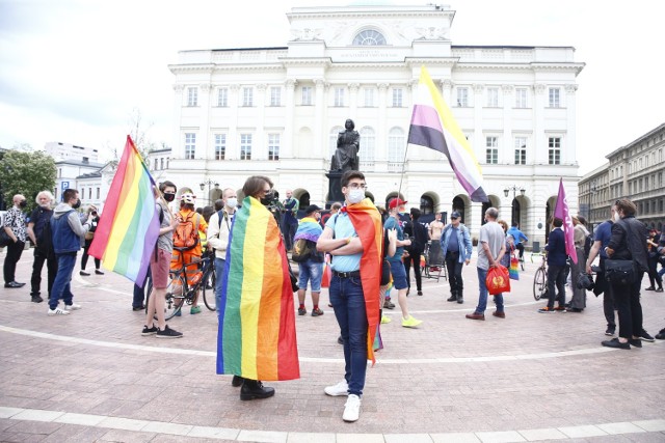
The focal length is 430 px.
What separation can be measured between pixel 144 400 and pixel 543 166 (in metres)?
42.6

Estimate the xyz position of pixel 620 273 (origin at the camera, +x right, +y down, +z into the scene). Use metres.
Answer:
(4.16, 0.75, 6.14)

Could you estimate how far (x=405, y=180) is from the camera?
40125mm

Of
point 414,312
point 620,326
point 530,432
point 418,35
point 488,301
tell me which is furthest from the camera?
point 418,35

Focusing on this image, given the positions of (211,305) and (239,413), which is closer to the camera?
(239,413)

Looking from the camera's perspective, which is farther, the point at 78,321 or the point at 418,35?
the point at 418,35

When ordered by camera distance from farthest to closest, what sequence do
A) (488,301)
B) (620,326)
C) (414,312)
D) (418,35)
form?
(418,35) → (488,301) → (414,312) → (620,326)

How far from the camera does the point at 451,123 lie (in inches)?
259

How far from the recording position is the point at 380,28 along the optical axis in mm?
42031

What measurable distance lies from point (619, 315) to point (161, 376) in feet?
20.7

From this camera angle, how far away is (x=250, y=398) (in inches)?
159

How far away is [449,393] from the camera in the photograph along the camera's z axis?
169 inches

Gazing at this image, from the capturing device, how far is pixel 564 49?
132ft

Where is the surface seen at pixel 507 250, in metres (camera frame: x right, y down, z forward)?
(4.35, 0.72, 10.57)

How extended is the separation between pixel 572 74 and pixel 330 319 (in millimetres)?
42446

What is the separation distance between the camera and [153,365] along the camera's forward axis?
16.3 ft

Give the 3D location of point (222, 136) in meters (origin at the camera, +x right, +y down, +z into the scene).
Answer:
(-11.18, -8.69, 43.41)

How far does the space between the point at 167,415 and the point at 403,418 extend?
2.04m

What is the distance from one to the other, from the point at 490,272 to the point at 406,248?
2920mm

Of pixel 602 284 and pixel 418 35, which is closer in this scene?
pixel 602 284

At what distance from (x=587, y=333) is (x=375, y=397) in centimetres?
484

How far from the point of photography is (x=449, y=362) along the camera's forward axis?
5.34 m

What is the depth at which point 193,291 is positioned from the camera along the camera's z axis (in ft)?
25.7
